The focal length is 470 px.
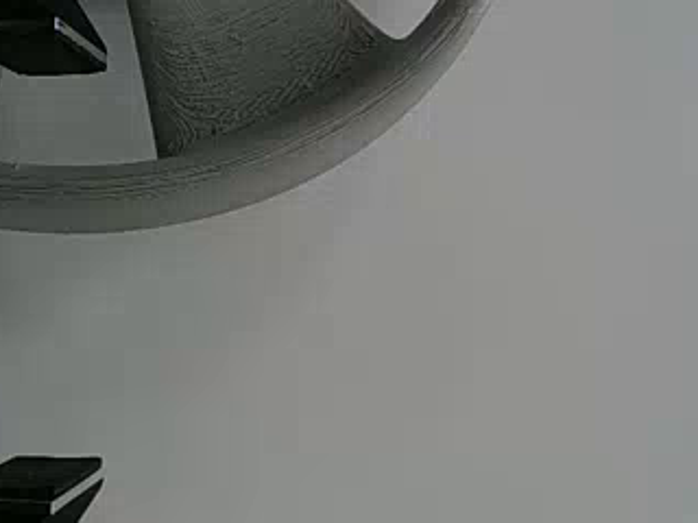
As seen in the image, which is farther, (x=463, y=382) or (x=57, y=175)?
(x=463, y=382)

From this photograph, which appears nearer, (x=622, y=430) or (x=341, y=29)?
(x=341, y=29)

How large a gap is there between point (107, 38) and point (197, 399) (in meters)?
0.172

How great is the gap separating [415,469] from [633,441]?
112mm

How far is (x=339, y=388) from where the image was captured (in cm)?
21.9

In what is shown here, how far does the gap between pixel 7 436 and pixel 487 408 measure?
8.57 inches

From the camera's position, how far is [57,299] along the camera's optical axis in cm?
20.8

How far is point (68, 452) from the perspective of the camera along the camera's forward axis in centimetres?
20.4

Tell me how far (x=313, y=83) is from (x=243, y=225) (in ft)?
0.309

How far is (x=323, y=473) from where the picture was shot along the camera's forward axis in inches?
8.51

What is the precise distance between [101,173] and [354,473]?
0.562 ft

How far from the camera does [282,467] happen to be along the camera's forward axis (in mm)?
214

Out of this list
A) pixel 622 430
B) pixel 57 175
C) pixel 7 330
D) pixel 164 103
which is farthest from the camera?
pixel 622 430

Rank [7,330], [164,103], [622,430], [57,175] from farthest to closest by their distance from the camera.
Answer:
1. [622,430]
2. [7,330]
3. [164,103]
4. [57,175]

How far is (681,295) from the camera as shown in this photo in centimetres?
24.1

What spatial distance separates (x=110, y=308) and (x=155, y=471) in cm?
7.6

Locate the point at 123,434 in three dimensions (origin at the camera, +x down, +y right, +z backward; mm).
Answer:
(78, -101, -207)

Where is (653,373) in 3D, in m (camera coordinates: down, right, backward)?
(0.057, 0.154, -0.237)

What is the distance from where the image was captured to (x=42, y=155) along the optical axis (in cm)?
21.0

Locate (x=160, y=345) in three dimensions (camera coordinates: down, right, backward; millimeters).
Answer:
(38, -85, -211)

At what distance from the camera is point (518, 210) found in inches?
9.21

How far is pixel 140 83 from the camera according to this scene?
0.217 metres

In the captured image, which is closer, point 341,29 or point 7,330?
point 341,29
